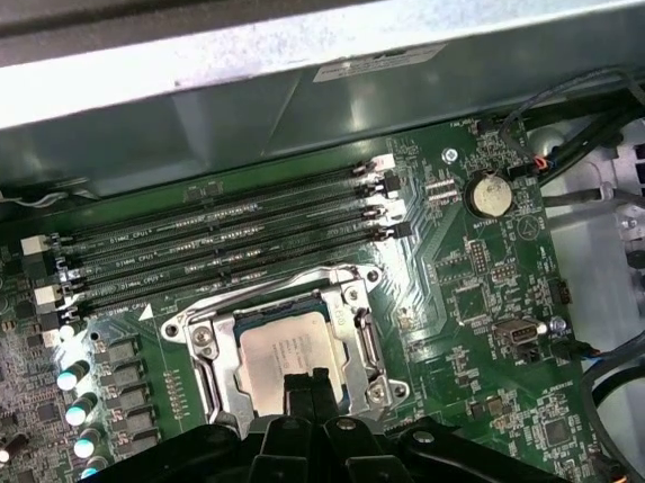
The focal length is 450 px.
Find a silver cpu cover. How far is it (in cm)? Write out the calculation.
Pixel: (243, 348)
Edges: (197, 379), (376, 336)
Size in the image = sqrt((376 - 197)^2 + (379 - 336)^2) = 184 px
True size: about 8.1 cm
Distance from the camera = focal length * true size / size in the image = 450 * 8.1 / 184 = 19.8 cm
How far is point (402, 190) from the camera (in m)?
0.212
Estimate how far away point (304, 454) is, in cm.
9.3
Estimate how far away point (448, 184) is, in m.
0.216
